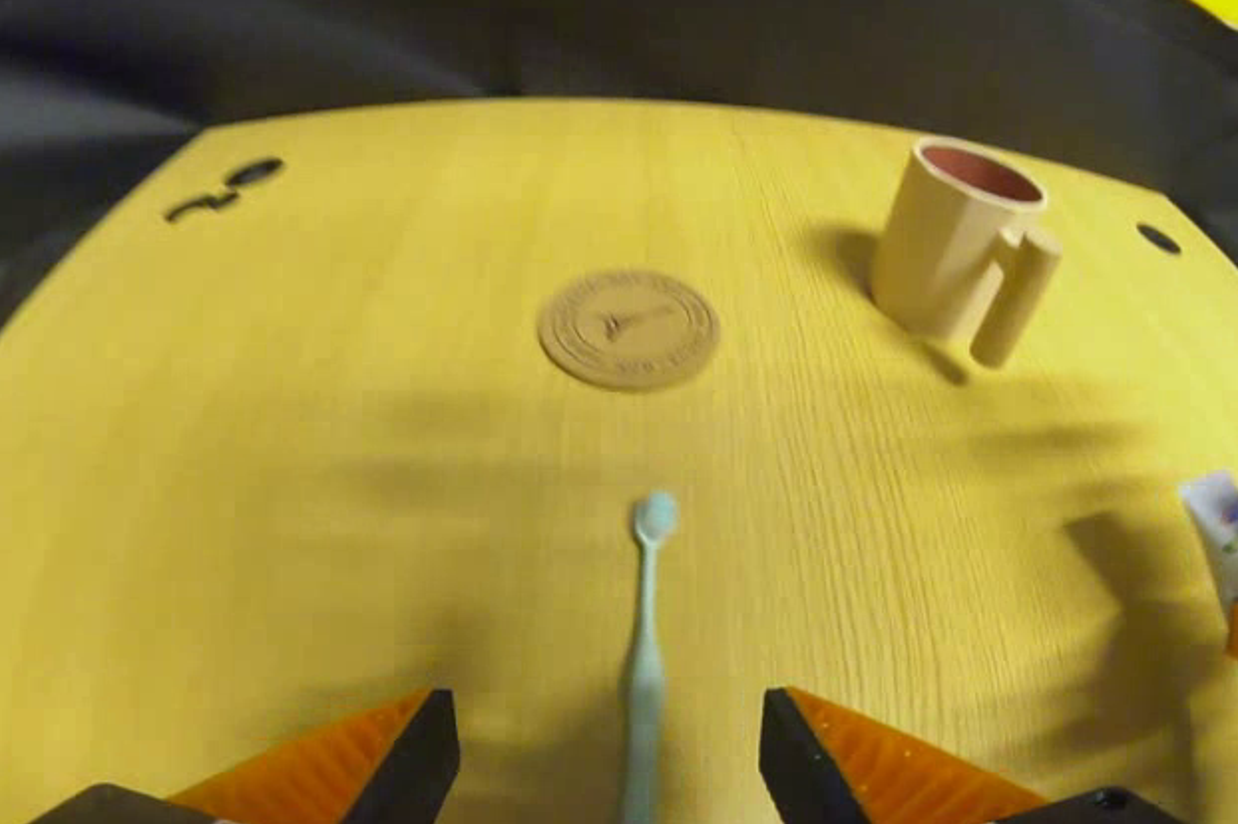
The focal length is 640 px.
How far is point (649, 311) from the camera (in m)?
0.32
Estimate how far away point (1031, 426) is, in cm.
27.8
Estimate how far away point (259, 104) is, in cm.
46.8
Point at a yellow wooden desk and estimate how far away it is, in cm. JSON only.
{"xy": [237, 488], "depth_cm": 24.4}
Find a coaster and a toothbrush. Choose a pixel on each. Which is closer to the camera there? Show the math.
Coaster: at (631, 329), depth ~ 31.4 cm
Toothbrush: at (643, 707), depth ~ 19.4 cm
Depths: 19.4 < 31.4
Closer: toothbrush
